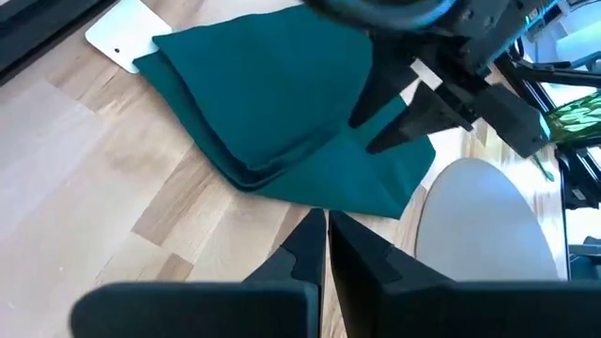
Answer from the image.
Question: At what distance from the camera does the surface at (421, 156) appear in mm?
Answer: ~357 mm

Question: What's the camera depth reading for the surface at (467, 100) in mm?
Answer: ~199 mm

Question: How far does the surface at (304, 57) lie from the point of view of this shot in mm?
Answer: ~291 mm

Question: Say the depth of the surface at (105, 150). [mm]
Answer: ~181 mm

